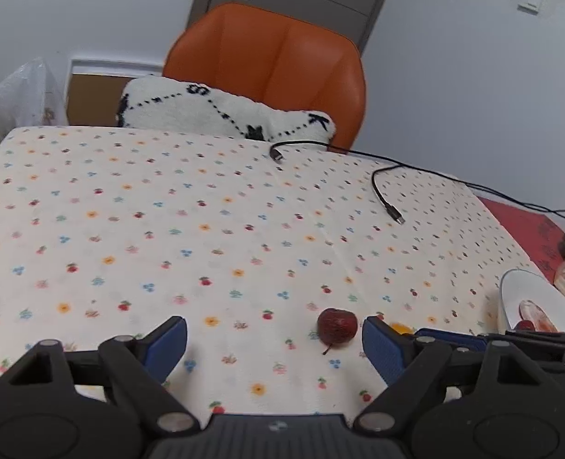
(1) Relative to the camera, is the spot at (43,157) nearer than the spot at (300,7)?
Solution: Yep
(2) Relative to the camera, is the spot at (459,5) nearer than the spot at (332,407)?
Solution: Nope
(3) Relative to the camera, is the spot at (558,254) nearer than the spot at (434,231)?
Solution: Nope
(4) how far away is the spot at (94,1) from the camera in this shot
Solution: 41.1 in from the camera.
